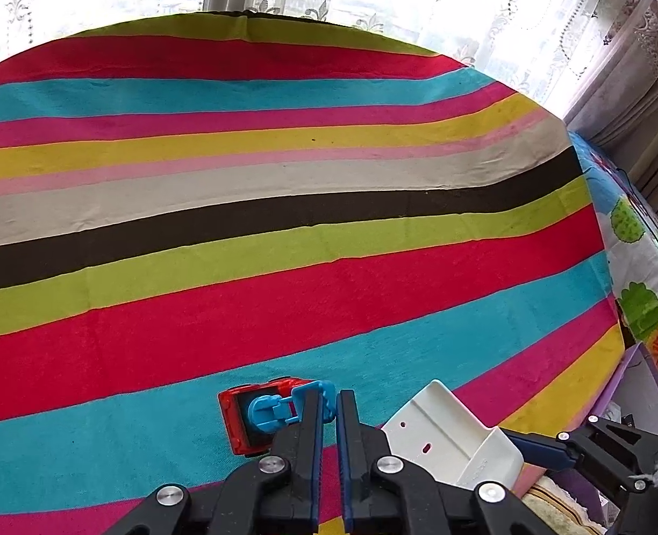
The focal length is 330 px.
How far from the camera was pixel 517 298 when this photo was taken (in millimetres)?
313

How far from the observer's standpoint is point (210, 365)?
0.640ft

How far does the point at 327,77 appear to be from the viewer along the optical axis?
1.495 ft

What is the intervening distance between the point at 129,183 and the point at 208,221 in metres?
0.102

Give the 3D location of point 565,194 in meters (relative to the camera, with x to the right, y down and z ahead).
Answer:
(0.345, -0.120, 0.391)

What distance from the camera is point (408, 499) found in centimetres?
6.2

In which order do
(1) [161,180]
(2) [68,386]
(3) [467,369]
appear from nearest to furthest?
(2) [68,386], (3) [467,369], (1) [161,180]

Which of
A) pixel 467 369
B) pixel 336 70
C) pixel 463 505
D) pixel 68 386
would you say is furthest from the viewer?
pixel 336 70

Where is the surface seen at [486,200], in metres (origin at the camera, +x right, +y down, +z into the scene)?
(0.216, -0.098, 0.418)

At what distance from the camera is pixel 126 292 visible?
0.210 metres

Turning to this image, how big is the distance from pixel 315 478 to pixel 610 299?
0.501 m

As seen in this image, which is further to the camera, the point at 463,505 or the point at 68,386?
the point at 68,386

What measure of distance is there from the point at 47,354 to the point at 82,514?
111 millimetres

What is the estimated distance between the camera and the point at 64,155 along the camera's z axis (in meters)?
0.257

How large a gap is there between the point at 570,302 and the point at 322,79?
1.540 feet

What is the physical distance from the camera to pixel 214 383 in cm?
18.8

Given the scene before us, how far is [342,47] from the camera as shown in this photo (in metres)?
0.462

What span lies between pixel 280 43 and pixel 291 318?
42.4 centimetres

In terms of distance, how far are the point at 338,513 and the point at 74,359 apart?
0.649 feet

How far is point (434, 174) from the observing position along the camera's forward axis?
418mm

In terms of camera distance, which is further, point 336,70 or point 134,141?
point 336,70

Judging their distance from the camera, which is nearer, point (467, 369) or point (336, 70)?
point (467, 369)

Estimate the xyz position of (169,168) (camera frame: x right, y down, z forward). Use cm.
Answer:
(-16.1, -10.6, 30.2)
